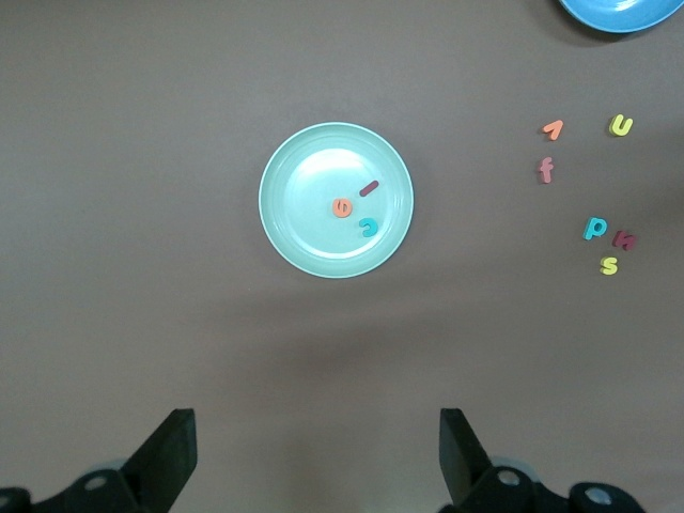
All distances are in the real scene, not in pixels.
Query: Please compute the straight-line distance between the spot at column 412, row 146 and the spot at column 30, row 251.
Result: About 53.2 cm
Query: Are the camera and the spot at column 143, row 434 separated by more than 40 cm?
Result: Yes
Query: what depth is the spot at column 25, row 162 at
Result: About 53.7 cm
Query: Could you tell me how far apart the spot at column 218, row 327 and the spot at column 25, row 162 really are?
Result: About 33.0 cm
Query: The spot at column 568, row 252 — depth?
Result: About 57.0 cm
